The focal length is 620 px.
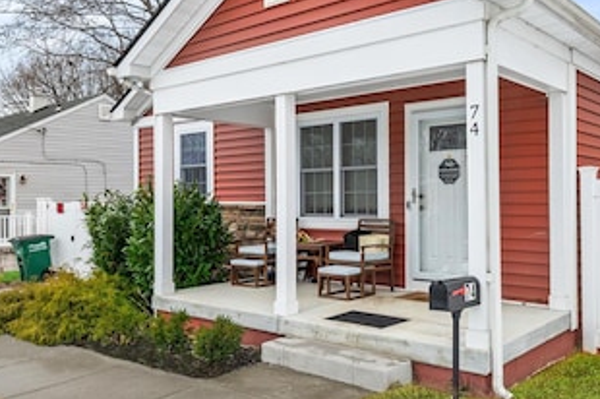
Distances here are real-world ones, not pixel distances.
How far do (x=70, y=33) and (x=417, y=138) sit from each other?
1569 cm

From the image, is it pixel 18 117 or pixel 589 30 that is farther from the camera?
pixel 18 117

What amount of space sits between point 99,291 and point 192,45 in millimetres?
2902

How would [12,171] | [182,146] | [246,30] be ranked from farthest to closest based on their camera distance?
[12,171] > [182,146] > [246,30]

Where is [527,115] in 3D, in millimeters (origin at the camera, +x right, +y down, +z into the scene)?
(2390, -884, 6167)

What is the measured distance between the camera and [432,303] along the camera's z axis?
412 centimetres

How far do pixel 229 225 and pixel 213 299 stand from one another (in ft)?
6.42

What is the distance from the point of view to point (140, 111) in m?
10.4

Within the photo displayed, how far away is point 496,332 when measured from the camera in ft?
14.5

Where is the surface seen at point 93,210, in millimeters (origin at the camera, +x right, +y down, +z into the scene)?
(-2561, 116, 8333)

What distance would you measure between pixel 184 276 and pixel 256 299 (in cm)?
132

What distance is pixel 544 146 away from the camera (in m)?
6.06

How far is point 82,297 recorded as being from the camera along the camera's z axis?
7071 millimetres

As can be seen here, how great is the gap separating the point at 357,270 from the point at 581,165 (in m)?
2.64

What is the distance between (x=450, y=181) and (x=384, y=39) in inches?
89.1

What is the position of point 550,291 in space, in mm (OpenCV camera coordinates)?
(2529, 929, 5966)

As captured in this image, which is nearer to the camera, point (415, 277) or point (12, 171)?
point (415, 277)

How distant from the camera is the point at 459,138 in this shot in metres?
6.69

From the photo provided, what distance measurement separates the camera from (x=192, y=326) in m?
6.98

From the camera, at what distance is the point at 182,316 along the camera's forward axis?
6.17 meters

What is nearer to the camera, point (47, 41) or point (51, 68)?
point (47, 41)

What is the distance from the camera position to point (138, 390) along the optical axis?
5.04 meters

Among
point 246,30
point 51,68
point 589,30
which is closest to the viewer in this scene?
point 589,30
